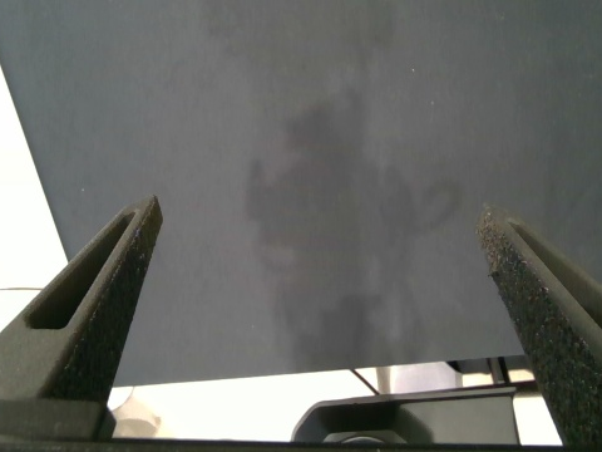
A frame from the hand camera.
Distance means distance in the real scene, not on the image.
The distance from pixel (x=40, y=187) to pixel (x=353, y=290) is 29.0 cm.
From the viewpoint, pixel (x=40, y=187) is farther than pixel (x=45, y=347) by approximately 27.8 cm.
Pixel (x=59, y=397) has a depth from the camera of 6.7 cm.
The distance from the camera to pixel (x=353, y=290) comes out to 36.0 cm.
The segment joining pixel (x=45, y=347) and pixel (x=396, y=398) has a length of 40.4 cm.
